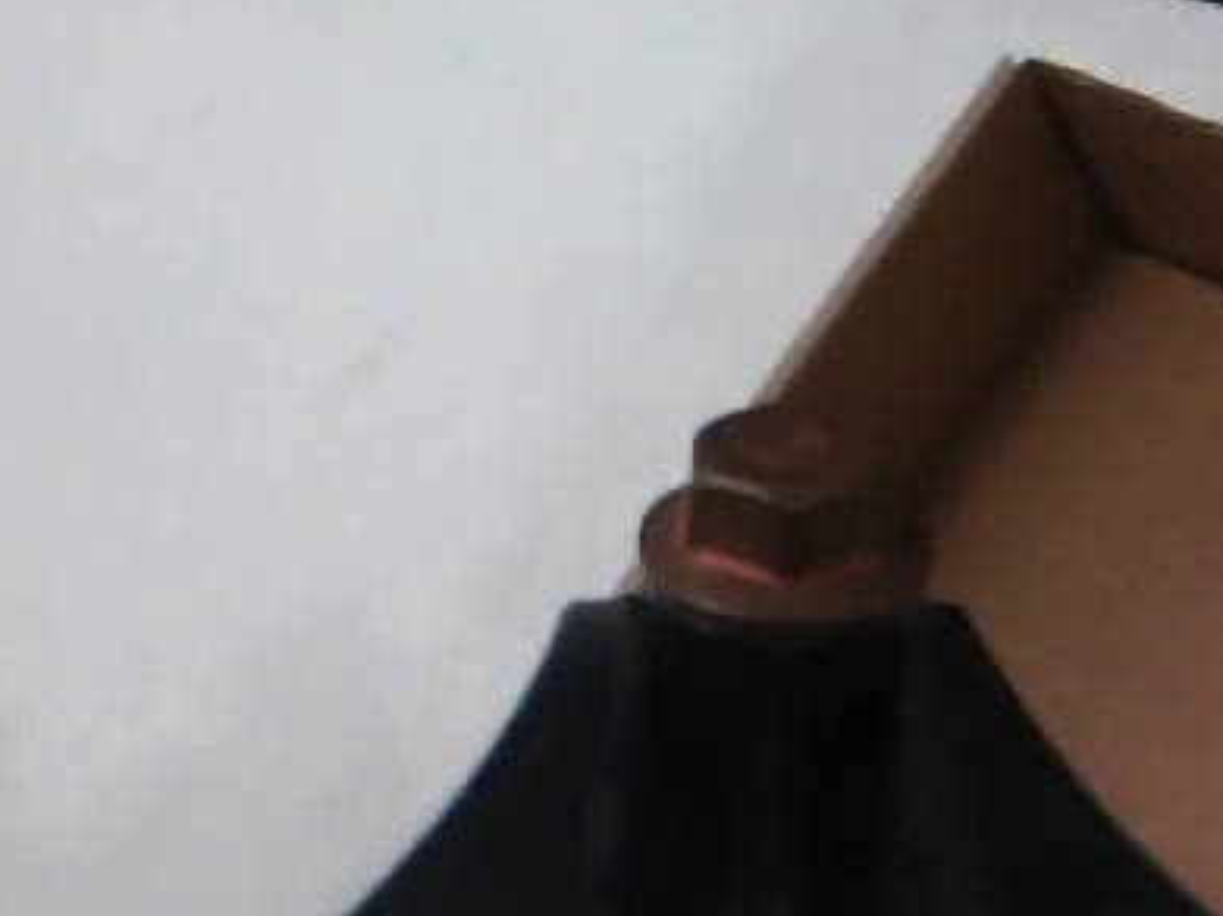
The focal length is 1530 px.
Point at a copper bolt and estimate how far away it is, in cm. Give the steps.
Position in the image: (788, 531)
Opposite edges: (647, 514), (901, 514)
Span in the image = 901 - 647 = 254 px
True span ≈ 1.9 cm
Distance from the camera = focal length · true span / span in the image = 1530 · 1.9 / 254 = 11.4 cm
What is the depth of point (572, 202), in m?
0.33
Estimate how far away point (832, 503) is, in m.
0.10
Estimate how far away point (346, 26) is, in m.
0.39
